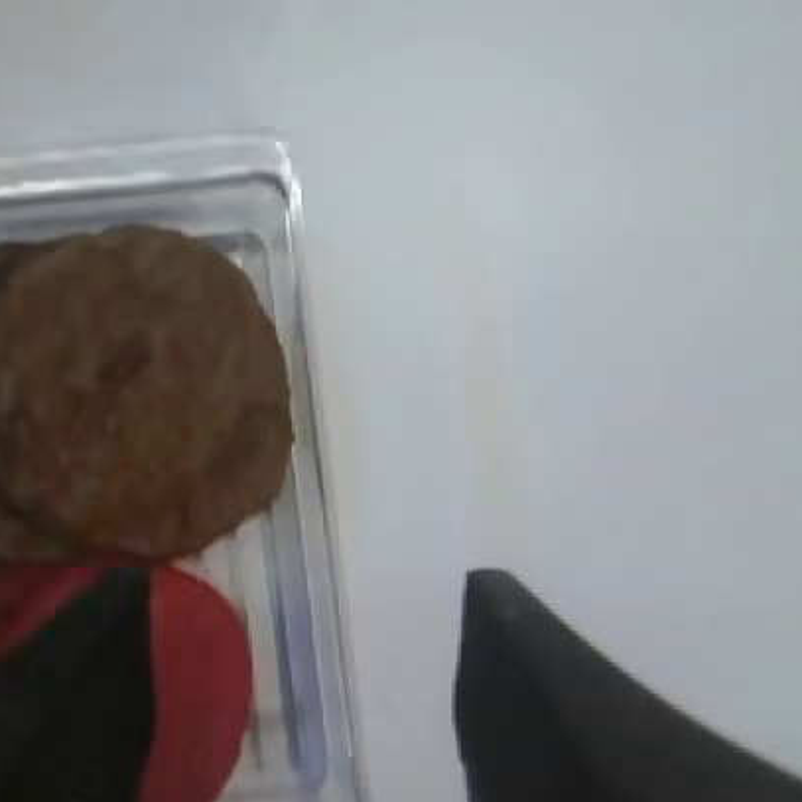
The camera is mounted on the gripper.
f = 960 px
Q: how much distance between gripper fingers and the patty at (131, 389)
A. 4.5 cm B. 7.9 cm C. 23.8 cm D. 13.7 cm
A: D.
